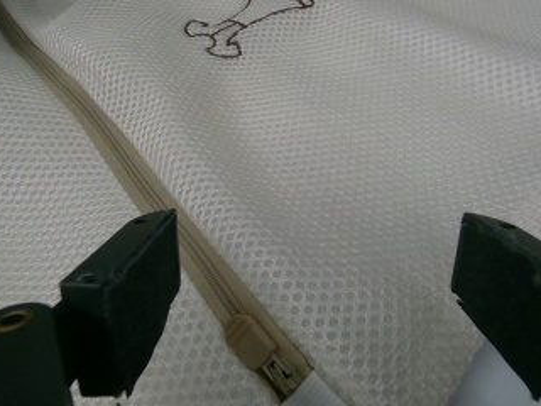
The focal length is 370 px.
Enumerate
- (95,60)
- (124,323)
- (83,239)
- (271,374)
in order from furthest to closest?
(95,60) > (83,239) > (271,374) > (124,323)

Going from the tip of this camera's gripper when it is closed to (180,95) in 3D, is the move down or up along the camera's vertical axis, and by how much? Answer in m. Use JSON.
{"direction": "up", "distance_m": 0.063}

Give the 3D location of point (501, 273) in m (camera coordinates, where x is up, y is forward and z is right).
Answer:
(-0.015, 0.077, 0.049)

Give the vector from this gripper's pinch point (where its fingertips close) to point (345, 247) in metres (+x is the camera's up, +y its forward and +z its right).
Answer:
(-0.011, 0.031, 0.018)

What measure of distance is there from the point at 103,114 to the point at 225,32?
0.285ft

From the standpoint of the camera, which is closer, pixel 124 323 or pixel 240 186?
pixel 124 323

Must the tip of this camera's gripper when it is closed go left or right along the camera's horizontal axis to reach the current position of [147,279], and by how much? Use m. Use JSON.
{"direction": "left", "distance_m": 0.038}

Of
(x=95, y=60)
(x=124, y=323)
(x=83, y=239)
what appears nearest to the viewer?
(x=124, y=323)

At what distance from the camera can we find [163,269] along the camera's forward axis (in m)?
0.086

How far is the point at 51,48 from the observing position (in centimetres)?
22.6

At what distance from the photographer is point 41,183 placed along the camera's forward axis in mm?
174

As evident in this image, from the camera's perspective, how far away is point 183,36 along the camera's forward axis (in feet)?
0.736

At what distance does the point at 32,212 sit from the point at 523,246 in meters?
0.184

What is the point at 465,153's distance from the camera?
0.163 metres

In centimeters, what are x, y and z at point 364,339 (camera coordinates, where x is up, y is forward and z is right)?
(-4.7, 12.5, 3.2)

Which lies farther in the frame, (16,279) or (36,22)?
(36,22)

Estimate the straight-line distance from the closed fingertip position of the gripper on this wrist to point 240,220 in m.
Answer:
0.045

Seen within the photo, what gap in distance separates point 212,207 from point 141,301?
0.082 meters

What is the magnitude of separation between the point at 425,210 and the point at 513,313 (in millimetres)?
80

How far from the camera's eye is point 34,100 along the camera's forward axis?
20.7 cm

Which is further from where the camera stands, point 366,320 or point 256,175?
point 256,175

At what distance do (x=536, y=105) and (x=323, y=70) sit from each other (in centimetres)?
10.4

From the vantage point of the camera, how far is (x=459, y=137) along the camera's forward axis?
16.7cm

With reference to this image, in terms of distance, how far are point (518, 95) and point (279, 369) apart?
165 mm

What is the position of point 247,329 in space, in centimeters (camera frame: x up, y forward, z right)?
(-4.4, 13.0, -0.8)

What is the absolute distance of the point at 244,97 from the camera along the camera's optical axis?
0.638 ft

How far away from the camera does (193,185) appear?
16.2 cm
